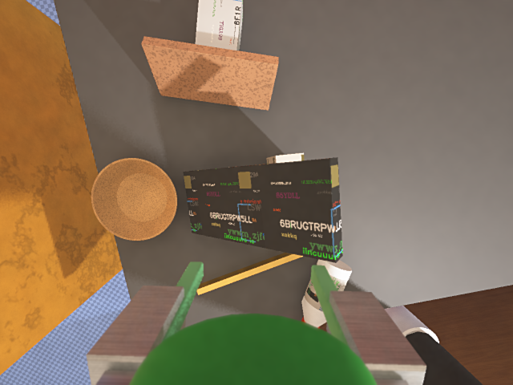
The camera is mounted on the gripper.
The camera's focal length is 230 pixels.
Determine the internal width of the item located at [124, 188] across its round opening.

around 0.119 meters

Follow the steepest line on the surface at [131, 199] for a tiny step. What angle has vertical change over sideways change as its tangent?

around 0°

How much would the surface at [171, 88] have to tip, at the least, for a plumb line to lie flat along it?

around 29°

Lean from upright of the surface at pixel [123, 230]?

around 39°

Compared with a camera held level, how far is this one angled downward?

around 82°

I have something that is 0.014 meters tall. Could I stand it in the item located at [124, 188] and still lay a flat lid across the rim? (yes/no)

yes

